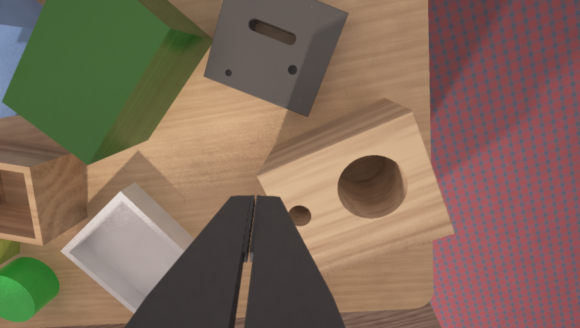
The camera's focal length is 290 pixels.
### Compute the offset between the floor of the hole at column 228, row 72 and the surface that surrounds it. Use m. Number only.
0.003

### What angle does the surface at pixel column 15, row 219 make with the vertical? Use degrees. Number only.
0

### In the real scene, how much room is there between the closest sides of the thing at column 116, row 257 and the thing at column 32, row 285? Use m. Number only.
0.050

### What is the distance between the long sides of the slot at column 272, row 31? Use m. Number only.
0.007

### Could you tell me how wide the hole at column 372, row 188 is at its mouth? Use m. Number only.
0.035

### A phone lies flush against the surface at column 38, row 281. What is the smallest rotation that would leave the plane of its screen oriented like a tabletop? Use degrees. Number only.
90

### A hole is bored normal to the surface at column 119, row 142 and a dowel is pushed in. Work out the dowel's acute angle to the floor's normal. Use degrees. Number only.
90

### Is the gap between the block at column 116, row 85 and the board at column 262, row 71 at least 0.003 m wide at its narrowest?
yes

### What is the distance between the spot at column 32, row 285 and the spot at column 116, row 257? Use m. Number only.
0.076

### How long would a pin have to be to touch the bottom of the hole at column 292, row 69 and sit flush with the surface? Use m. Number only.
0.006

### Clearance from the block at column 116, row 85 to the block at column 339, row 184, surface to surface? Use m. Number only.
0.077

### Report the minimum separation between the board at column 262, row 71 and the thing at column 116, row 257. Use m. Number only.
0.110

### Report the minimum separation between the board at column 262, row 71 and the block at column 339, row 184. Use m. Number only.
0.011

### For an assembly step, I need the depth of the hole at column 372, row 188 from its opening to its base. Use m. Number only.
0.056

